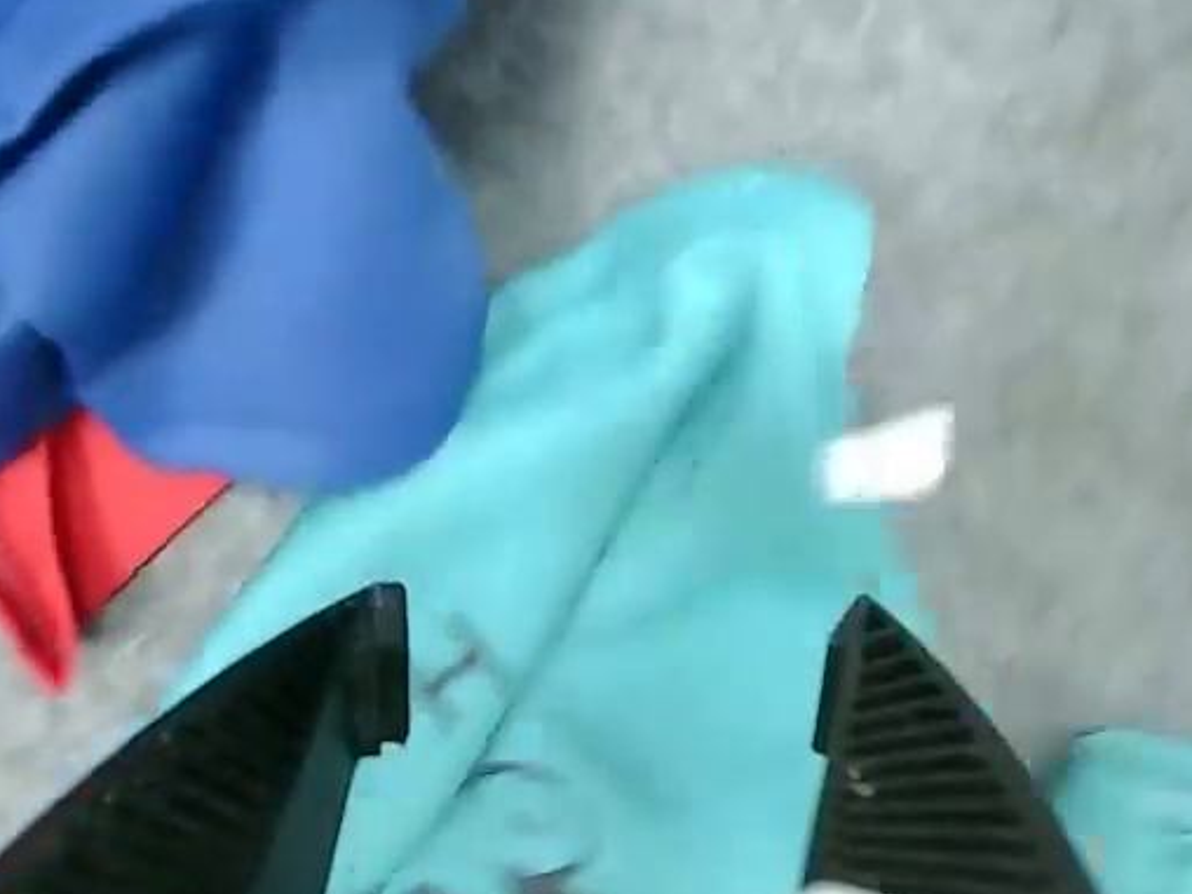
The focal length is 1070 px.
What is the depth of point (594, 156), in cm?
17.9
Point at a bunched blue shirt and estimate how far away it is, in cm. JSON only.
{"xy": [141, 212], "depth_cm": 14.1}
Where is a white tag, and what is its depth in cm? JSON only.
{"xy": [892, 454], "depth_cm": 19.8}
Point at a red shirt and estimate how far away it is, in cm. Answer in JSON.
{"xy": [22, 526], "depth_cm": 18.6}
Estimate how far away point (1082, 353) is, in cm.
19.2
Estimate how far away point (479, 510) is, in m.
0.188
